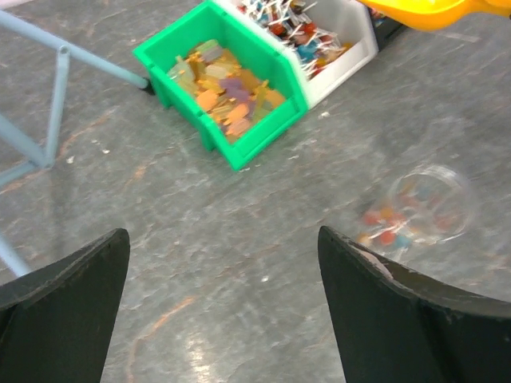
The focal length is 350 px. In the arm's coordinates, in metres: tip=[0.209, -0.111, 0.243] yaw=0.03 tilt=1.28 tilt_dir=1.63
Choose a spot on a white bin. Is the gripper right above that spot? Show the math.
White bin: at (339, 16)
Spot straight below the gripper: (245, 295)
Offset right in the picture ≈ 0.130 m
Offset up in the picture ≈ 0.327 m
Picture right, in the arm's axes = (cos(yaw), sin(yaw)) = (cos(0.03), sin(0.03)) = (1.000, 0.030)
Picture up, in the arm's axes = (-sin(yaw), cos(yaw)) = (-0.030, 1.000)
Move = offset right · picture right + offset up · picture up = 0.130 · (1.000, 0.030) + 0.327 · (-0.030, 1.000) = (0.120, 0.331) m
Goal = tip + move = (0.209, -0.111) + (0.120, 0.331) = (0.329, 0.220) m
Length of the move = √(0.120² + 0.331²) = 0.352 m
Lined up (within 0.02 m)? 0.352 ≥ 0.02, so no
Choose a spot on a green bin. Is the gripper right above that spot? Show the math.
Green bin: at (205, 24)
Spot straight below the gripper: (245, 295)
Offset right in the picture ≈ -0.037 m
Offset up in the picture ≈ 0.317 m
Picture right, in the arm's axes = (cos(yaw), sin(yaw)) = (cos(0.03), sin(0.03)) = (1.000, 0.030)
Picture up, in the arm's axes = (-sin(yaw), cos(yaw)) = (-0.030, 1.000)
Move = offset right · picture right + offset up · picture up = -0.037 · (1.000, 0.030) + 0.317 · (-0.030, 1.000) = (-0.047, 0.316) m
Goal = tip + move = (0.209, -0.111) + (-0.047, 0.316) = (0.162, 0.205) m
Length of the move = √((-0.047)² + 0.316²) = 0.319 m
Lined up (within 0.02 m)? 0.319 ≥ 0.02, so no
